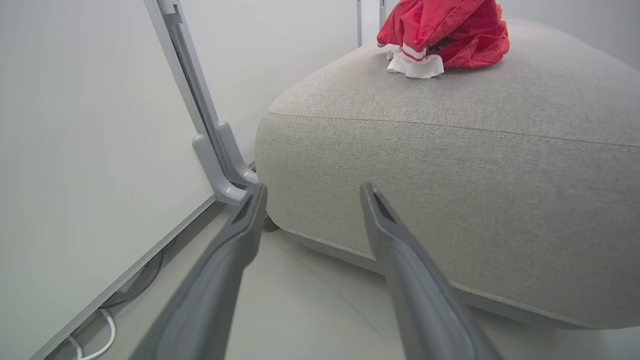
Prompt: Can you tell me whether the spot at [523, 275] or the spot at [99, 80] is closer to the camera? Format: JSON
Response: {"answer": "spot at [523, 275]"}

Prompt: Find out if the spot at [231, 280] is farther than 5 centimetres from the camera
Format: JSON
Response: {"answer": true}

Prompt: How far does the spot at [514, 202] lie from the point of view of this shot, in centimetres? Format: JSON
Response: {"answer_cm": 23.6}

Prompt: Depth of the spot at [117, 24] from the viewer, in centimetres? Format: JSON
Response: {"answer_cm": 39.4}

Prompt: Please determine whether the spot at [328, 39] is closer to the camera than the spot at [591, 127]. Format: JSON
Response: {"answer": false}

